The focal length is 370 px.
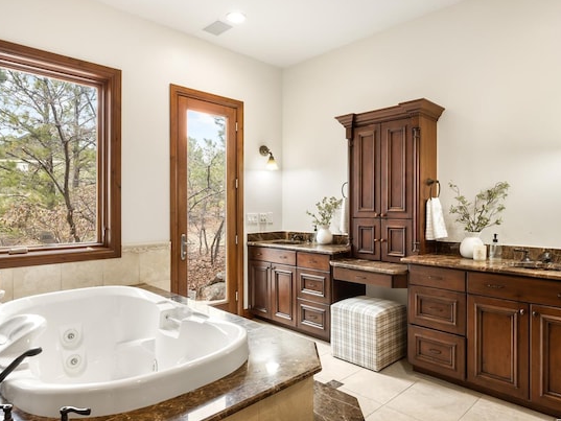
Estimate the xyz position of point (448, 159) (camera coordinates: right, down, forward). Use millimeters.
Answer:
(1434, -436, 3103)

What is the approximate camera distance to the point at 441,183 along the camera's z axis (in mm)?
3149

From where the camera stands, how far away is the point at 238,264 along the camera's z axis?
4041 mm

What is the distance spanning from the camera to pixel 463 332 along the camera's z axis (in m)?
2.46

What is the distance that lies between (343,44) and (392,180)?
5.41 ft

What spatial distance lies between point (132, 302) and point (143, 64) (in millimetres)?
2075

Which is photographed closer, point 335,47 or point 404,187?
point 404,187

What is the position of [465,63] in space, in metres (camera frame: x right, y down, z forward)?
(1.53, -1.22, 3.00)

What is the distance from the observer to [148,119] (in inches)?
131

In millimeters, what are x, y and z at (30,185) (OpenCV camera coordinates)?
(-1874, -189, 2821)

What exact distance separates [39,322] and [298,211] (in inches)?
114

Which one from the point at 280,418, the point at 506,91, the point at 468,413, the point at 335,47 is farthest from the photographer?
the point at 335,47

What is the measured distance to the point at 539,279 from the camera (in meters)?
2.12

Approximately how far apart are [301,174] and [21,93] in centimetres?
268

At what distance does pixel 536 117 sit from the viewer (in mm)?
2625

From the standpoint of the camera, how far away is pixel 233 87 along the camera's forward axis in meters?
4.02

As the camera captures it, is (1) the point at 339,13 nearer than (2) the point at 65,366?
No

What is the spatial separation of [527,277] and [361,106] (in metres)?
2.24

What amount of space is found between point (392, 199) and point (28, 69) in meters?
3.04

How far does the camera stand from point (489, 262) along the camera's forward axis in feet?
8.37

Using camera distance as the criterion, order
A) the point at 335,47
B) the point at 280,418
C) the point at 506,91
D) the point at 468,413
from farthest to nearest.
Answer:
the point at 335,47 > the point at 506,91 > the point at 468,413 > the point at 280,418

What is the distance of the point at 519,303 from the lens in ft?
7.21

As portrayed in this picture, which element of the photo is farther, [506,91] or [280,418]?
[506,91]
